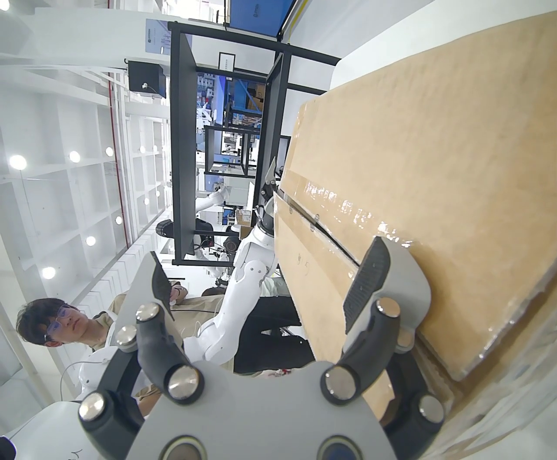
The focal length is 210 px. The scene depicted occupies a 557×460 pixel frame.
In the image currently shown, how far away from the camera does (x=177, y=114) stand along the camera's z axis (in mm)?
636

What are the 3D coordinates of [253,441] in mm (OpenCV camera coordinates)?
(-4, 48, 45)

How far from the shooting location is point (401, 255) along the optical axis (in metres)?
0.087

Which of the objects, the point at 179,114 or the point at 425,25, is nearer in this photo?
the point at 425,25

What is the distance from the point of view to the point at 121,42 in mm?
2503

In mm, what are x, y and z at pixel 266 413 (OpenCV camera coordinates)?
(-2, 45, 49)

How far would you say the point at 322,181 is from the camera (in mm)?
195

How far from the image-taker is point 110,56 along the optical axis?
252.6 centimetres

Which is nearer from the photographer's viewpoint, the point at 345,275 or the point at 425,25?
the point at 345,275

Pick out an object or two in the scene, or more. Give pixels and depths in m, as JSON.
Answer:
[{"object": "glossy tape", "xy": [348, 204], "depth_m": 0.153}]

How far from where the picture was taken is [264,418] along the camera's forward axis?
0.048 m

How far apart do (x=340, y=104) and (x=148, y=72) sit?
3.757m

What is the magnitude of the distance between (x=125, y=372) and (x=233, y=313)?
1.515 feet

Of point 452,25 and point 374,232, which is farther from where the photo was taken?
point 452,25

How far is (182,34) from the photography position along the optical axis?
58.3 cm

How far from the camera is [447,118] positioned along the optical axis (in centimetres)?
8.2

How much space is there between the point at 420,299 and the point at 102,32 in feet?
13.422

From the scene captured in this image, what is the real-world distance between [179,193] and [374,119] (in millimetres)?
682
